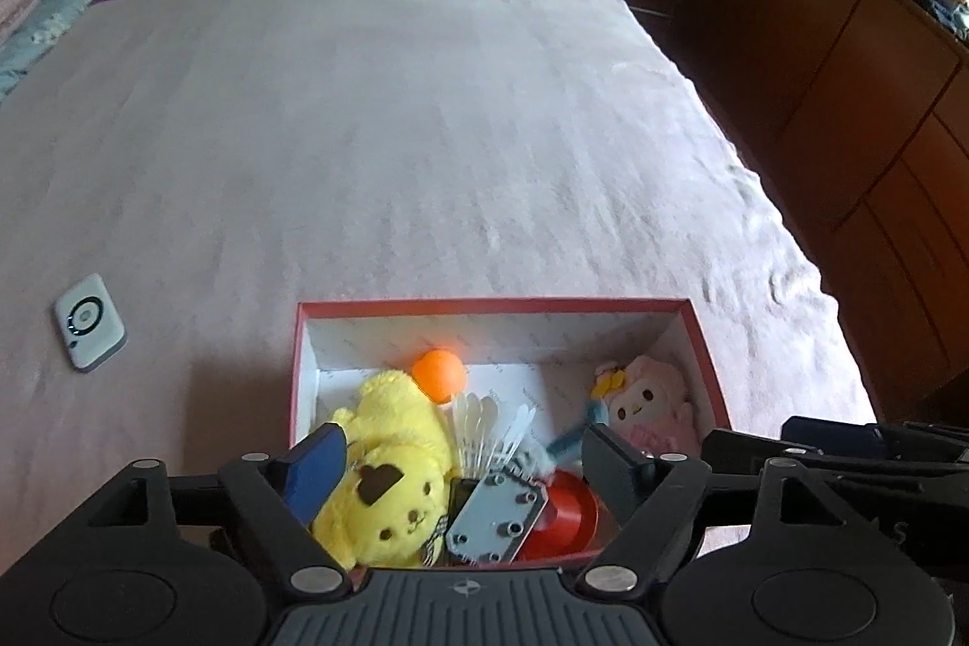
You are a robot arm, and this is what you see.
Q1. To protect a centred gripper from the pink plush located at (648, 402), on which side should a bumper pad go, right or left?
A) right
B) left
A1. A) right

Q2. Counting items across the picture from one side, which side, right or left, should you count from for the pink plush located at (648, 402) to be counted after the orange ball?
A) right
B) left
A2. B) left

